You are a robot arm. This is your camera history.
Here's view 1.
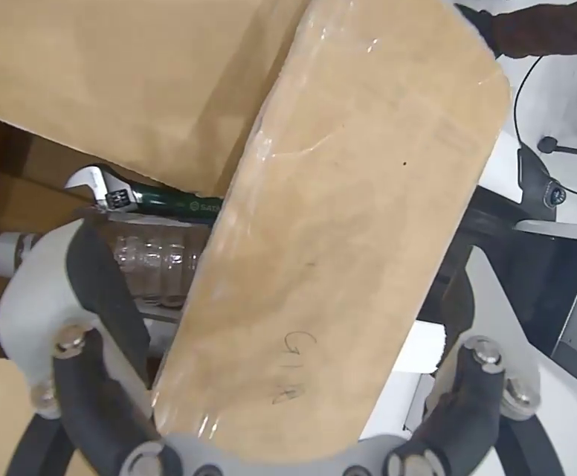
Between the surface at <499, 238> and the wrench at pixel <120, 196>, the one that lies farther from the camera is the surface at <499, 238>.
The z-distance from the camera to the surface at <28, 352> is 8 centimeters.
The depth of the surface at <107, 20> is 13 centimeters.
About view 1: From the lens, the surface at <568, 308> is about 58 centimeters away.
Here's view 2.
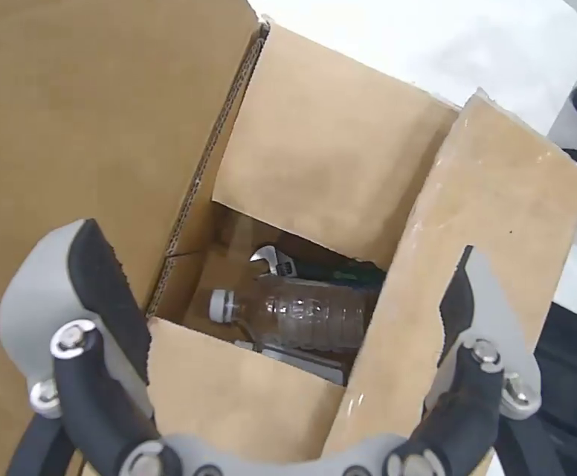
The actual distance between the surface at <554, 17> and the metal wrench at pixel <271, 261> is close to 44 centimeters.
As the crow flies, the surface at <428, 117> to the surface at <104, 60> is 19 centimeters.
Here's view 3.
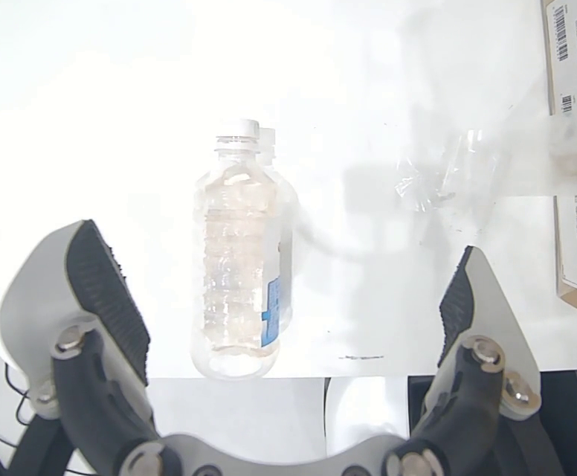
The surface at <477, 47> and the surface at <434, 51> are 3 centimeters apart.
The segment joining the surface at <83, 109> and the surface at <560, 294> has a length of 42 centimeters.
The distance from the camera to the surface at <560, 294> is 28 centimeters.
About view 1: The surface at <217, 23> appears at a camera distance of 14 centimeters.
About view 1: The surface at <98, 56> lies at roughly 13 centimeters from the camera.
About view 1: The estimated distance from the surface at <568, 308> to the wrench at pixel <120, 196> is 68 centimeters.
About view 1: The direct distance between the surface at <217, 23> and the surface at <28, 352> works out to 13 centimeters.
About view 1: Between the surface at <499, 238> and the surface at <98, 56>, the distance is 76 centimeters.
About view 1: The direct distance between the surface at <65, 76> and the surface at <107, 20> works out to 3 centimeters.
